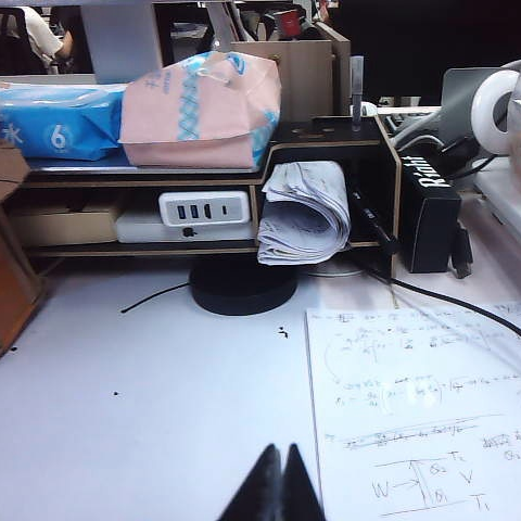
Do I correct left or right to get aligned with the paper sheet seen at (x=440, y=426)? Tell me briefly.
Pretty sure it's right.

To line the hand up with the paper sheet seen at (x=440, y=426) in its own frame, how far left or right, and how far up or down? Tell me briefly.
Shift 75 mm to the right and 176 mm down.

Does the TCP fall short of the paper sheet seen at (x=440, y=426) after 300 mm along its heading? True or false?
false

